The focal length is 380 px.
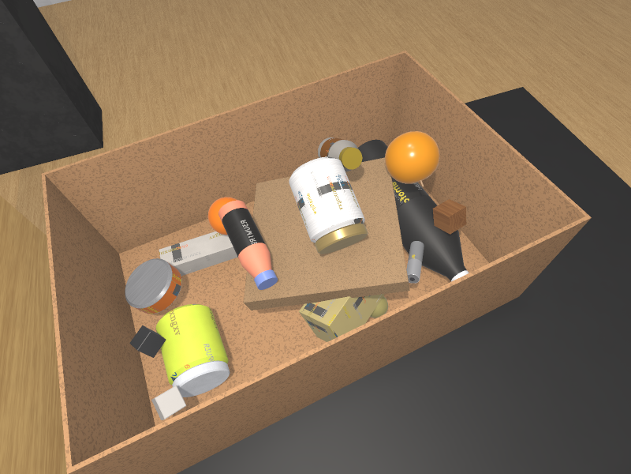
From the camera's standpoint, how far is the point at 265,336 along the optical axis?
0.618m

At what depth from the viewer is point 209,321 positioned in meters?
0.571

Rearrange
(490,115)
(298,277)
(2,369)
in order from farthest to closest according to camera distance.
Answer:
(490,115) > (2,369) > (298,277)

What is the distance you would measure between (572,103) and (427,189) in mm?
1516

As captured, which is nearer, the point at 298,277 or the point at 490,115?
the point at 298,277

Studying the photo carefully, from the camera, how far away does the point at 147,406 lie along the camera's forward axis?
557 mm

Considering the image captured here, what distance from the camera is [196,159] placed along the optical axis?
0.634 m

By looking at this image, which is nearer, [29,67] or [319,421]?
[319,421]

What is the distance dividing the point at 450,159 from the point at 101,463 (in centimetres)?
62.3

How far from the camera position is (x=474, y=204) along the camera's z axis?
0.641 metres

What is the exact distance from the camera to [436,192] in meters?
0.736

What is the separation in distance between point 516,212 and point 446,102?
0.662 feet

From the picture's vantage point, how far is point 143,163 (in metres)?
0.596

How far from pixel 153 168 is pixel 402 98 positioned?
1.507ft

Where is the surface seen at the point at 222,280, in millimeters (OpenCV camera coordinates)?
(-165, 77, 678)

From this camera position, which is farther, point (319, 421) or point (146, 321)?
point (146, 321)

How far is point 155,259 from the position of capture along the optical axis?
0.622 metres

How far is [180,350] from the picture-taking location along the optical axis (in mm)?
527

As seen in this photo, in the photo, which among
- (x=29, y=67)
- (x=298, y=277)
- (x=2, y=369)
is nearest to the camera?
(x=298, y=277)

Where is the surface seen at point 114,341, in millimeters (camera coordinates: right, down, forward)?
(-281, 146, 538)

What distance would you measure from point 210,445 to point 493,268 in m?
0.406

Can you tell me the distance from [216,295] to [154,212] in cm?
18.6

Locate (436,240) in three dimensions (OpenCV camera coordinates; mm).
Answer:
(191, 6, 604)
